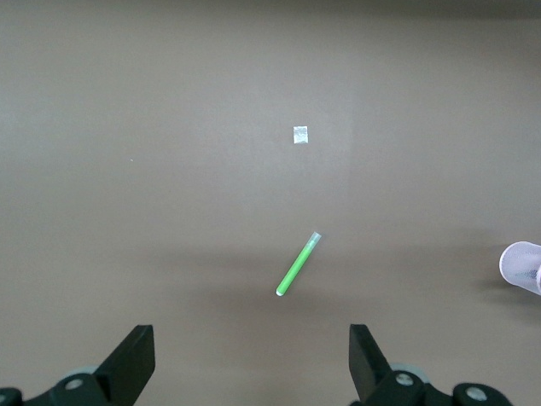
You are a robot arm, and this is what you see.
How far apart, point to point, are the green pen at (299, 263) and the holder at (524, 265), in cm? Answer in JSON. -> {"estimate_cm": 38.3}
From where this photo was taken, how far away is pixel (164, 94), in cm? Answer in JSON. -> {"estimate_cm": 58.1}
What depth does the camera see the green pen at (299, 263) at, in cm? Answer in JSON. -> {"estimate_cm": 58.5}
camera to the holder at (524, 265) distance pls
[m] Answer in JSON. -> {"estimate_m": 0.553}
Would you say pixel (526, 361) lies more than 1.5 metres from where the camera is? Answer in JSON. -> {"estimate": false}
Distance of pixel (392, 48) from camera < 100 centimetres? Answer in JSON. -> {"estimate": true}
